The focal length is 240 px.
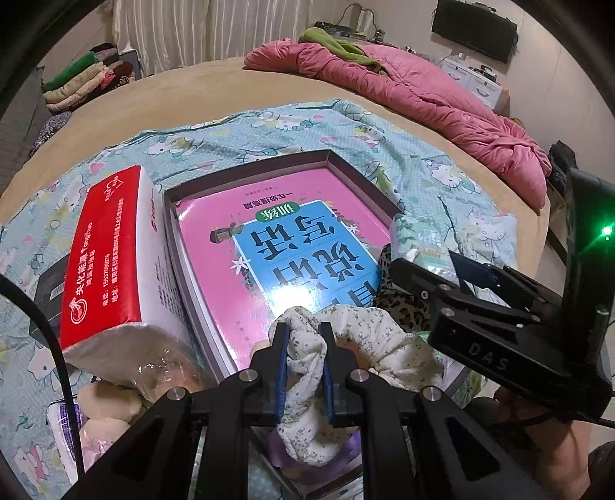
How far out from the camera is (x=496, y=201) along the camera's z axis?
35.4 cm

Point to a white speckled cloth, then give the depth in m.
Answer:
[308, 385], 0.087 m

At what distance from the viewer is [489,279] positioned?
0.479 ft

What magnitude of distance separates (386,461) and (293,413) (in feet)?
0.169

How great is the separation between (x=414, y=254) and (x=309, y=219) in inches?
5.03

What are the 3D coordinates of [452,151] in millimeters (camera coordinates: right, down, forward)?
(369, -294, 454)

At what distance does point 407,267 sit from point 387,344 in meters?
0.054

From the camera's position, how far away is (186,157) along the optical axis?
31.6 centimetres

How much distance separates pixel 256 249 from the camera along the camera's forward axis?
8.68 inches

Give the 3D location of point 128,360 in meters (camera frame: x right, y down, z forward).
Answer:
(-0.104, 0.054, 0.103)

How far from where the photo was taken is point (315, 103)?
48.4 cm

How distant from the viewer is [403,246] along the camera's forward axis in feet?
0.534

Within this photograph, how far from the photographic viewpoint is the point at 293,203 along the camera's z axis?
26.2cm

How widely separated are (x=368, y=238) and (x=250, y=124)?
33.4 centimetres

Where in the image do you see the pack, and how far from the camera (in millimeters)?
(419, 239), 167 millimeters

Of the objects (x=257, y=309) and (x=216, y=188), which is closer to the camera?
(x=257, y=309)

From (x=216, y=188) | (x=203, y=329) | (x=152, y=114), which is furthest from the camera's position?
(x=152, y=114)

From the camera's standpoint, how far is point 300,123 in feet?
1.331

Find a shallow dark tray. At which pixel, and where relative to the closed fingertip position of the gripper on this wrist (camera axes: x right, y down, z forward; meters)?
(327, 156), offset (0.030, -0.190, 0.168)
